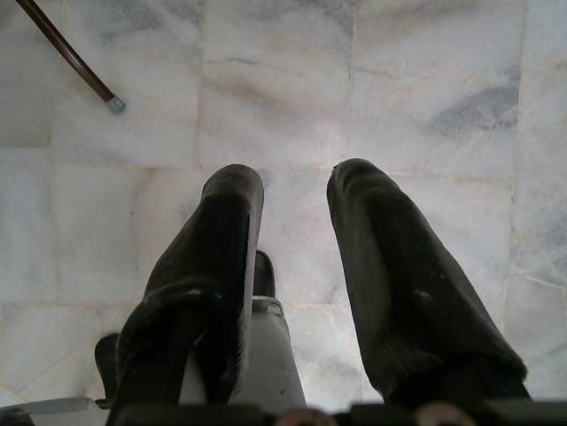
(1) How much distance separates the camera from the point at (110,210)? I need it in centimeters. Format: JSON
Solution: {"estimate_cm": 66.6}
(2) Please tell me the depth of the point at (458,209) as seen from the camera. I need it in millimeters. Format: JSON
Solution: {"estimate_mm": 680}
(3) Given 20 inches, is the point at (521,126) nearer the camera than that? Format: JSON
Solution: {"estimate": false}
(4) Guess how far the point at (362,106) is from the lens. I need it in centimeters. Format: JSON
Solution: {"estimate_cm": 67.8}
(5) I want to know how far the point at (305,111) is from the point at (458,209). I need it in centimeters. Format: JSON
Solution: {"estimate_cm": 34.3}
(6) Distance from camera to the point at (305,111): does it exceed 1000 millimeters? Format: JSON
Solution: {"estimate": false}
